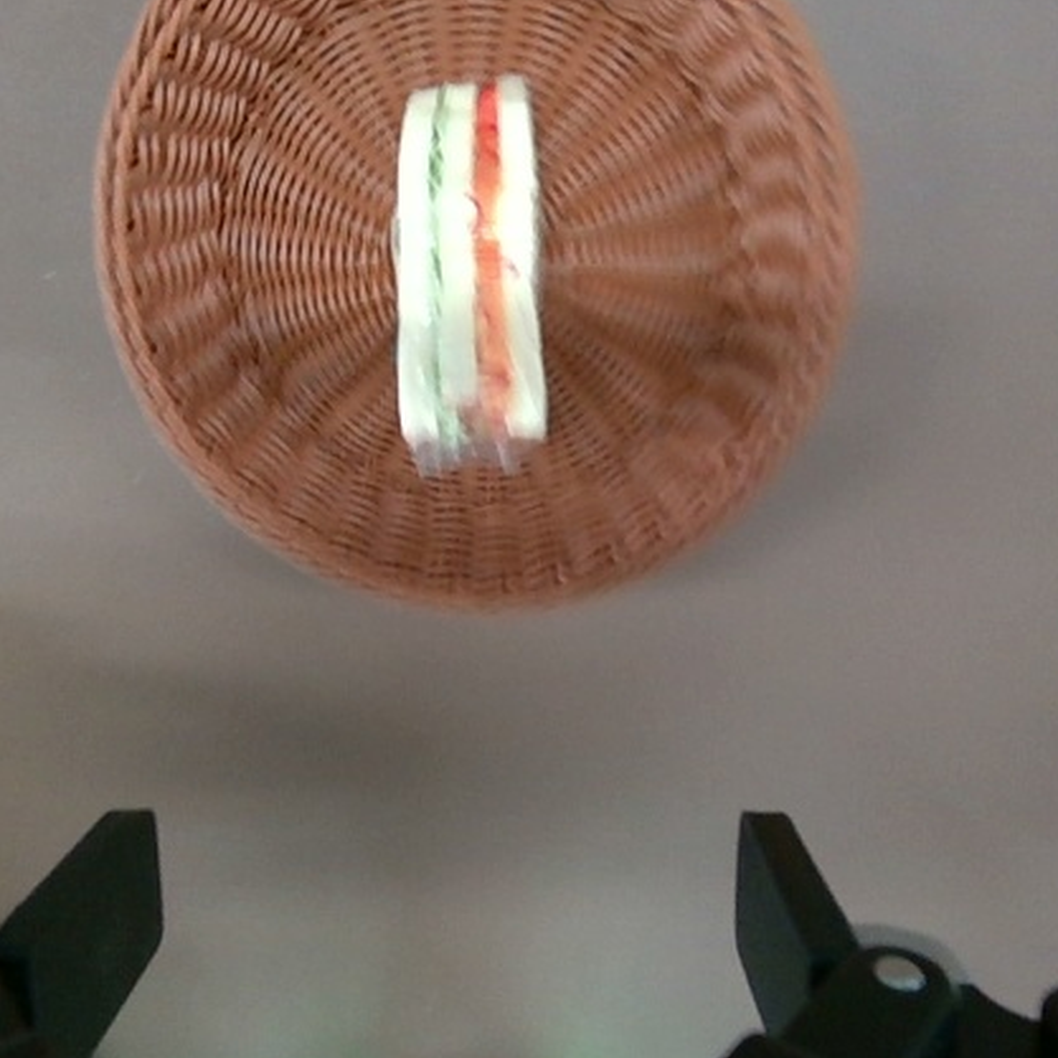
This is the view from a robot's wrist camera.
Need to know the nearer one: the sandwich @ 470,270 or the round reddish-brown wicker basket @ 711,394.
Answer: The sandwich, it seems.
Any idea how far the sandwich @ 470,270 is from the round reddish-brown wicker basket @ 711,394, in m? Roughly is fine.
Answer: ~0.13 meters
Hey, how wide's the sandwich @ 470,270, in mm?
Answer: Best guess: 50 millimeters.
